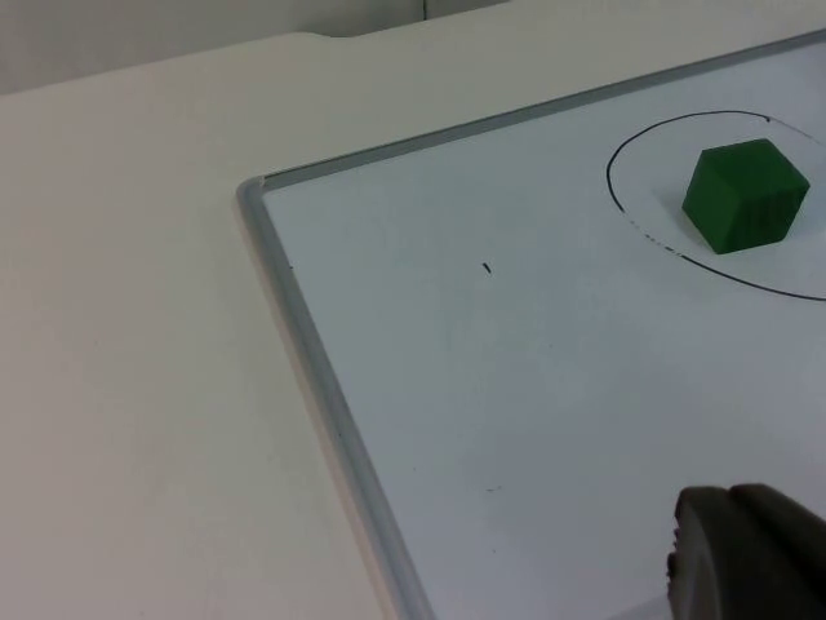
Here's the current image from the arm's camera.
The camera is 37cm above the table.
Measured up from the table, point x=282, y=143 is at 0cm.
